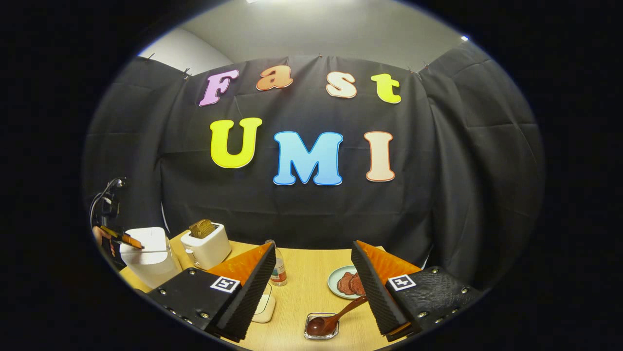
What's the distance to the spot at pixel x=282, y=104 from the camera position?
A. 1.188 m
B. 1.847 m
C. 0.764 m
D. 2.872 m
C.
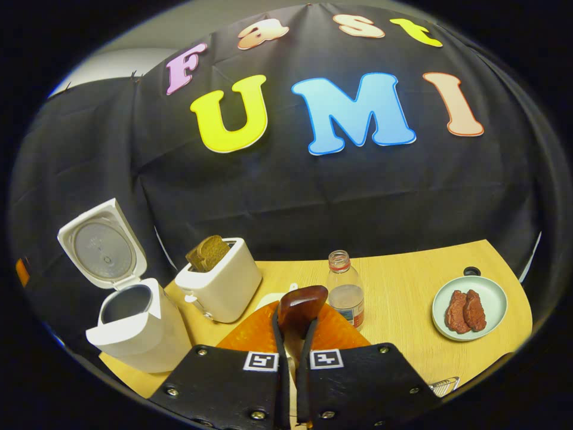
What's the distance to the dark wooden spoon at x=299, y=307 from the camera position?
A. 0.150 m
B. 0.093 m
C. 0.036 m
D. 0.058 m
B.
